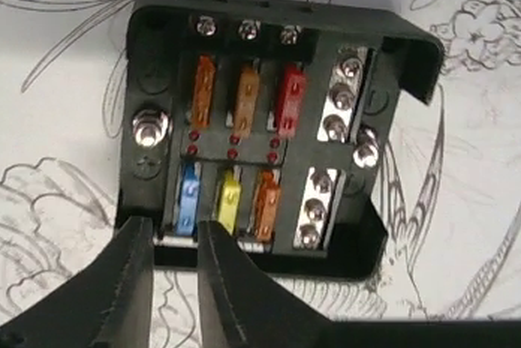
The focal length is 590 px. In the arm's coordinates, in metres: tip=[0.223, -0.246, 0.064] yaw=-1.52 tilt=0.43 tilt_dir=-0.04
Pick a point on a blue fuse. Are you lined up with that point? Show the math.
Blue fuse: pixel (190, 183)
Going straight down, the gripper lands at: (155, 163)
Offset right in the image ≈ 0.011 m
Offset up in the image ≈ -0.004 m
Image right, in the arm's axes = (cos(yaw), sin(yaw)) = (cos(-1.52), sin(-1.52)) = (0.051, -0.999)
Image up, in the arm's axes = (-sin(yaw), cos(yaw)) = (0.999, 0.051)
Move = offset right × image right + offset up × image up = 0.011 × (0.051, -0.999) + (-0.004) × (0.999, 0.051) = (-0.003, -0.011) m
Target = tip + move = (0.223, -0.246) + (-0.003, -0.011) = (0.220, -0.257) m
Length of the move = √((-0.003)² + (-0.011)²) = 0.011 m
Lined up (within 0.02 m)? 0.011 < 0.02, so yes
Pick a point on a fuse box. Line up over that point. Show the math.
Fuse box: pixel (261, 105)
Going straight down, the gripper lands at: (155, 163)
Offset right in the image ≈ 0.032 m
Offset up in the image ≈ 0.019 m
Image right, in the arm's axes = (cos(yaw), sin(yaw)) = (cos(-1.52), sin(-1.52)) = (0.051, -0.999)
Image up, in the arm's axes = (-sin(yaw), cos(yaw)) = (0.999, 0.051)
Move = offset right × image right + offset up × image up = 0.032 × (0.051, -0.999) + 0.019 × (0.999, 0.051) = (0.021, -0.031) m
Target = tip + move = (0.223, -0.246) + (0.021, -0.031) = (0.244, -0.277) m
Length of the move = √(0.021² + (-0.031)²) = 0.037 m
Lined up before the move (within 0.02 m)? 0.037 ≥ 0.02, so no
